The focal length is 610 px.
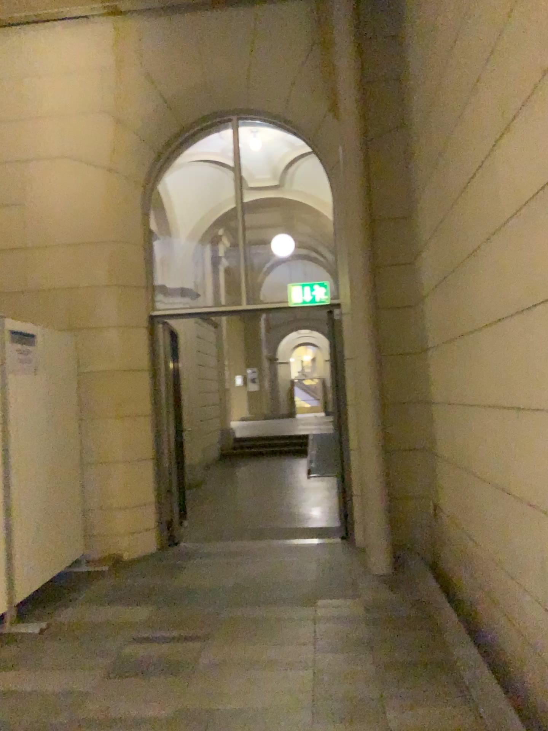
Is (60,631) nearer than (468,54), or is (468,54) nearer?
(468,54)

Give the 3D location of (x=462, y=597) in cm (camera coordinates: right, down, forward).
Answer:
(112, 142, 362)

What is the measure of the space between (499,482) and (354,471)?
1.88 metres

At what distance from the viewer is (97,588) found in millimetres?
4477

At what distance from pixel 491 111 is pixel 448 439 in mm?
1982

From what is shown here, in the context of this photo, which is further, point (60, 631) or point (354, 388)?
point (354, 388)

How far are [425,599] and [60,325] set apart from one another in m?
3.37

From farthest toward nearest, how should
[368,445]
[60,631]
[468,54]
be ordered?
[368,445], [60,631], [468,54]

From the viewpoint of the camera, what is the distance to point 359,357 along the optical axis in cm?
457

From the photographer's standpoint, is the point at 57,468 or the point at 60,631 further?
the point at 57,468

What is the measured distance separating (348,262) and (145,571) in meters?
2.90

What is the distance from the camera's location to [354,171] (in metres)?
4.72

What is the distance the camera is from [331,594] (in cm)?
410

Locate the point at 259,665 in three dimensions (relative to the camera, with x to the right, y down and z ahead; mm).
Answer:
(-66, 1545, 3062)

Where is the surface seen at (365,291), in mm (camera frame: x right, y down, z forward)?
(705, -505, 4645)

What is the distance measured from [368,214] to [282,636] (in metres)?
3.07

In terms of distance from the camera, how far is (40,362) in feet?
14.3

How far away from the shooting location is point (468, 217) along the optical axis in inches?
120

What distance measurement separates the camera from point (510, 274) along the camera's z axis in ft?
8.13

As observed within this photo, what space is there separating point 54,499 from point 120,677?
6.21 feet

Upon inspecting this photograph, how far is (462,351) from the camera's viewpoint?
3.34 meters

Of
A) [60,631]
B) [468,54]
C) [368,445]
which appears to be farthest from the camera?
[368,445]

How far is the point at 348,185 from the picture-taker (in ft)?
15.3
